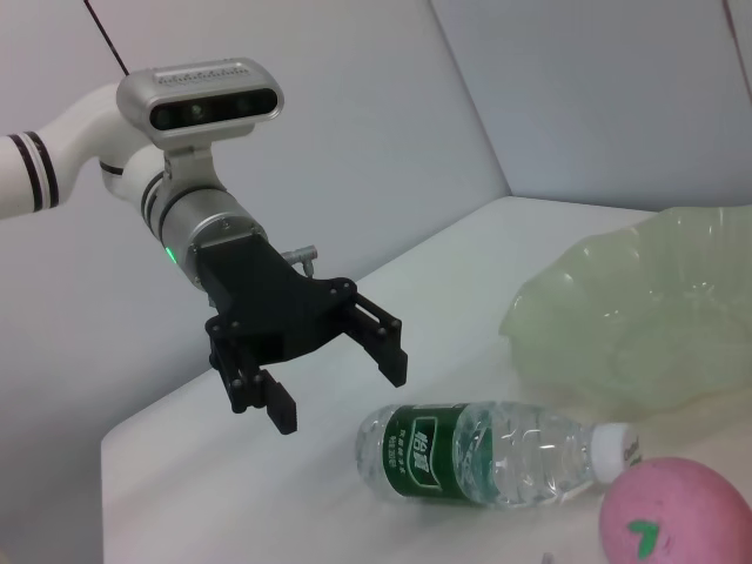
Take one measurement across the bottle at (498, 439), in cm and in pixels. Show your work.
Actual size: about 6.1 cm
Endpoints: (494, 506), (501, 401)
Apparent size = sqrt((501 - 494)^2 + (506 - 401)^2) = 105 px
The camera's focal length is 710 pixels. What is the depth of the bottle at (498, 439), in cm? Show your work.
Depth = focal length * actual size / apparent size = 710 * 6.1 / 105 = 41.2 cm
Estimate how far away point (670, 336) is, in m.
0.514
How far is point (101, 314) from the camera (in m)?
0.841
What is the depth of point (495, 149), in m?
0.948
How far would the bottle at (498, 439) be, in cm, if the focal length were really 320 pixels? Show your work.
Depth = focal length * actual size / apparent size = 320 * 6.1 / 105 = 18.6 cm
